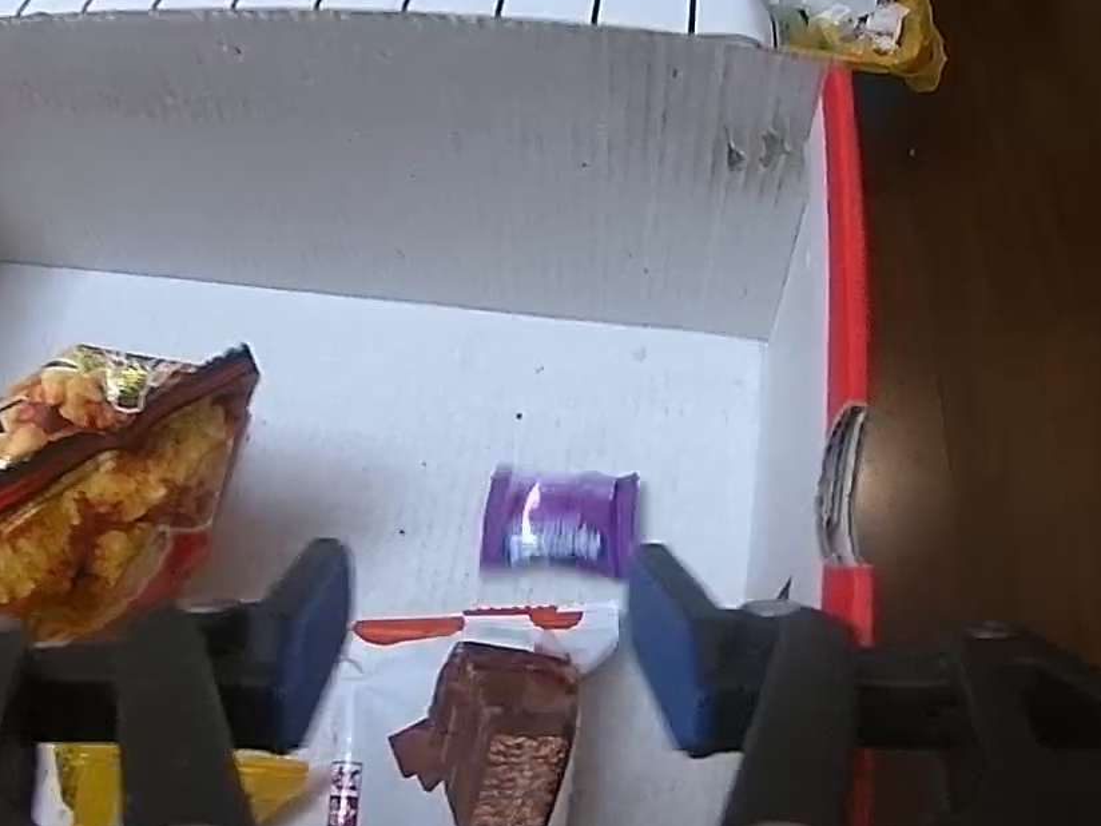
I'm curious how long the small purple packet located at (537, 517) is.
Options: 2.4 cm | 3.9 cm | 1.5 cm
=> 3.9 cm
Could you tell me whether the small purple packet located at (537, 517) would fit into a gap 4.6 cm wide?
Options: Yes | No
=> Yes
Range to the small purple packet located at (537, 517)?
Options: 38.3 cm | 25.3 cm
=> 25.3 cm
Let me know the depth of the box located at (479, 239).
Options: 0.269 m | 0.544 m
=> 0.269 m
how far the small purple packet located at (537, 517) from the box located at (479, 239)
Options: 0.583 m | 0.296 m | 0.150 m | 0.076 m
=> 0.076 m
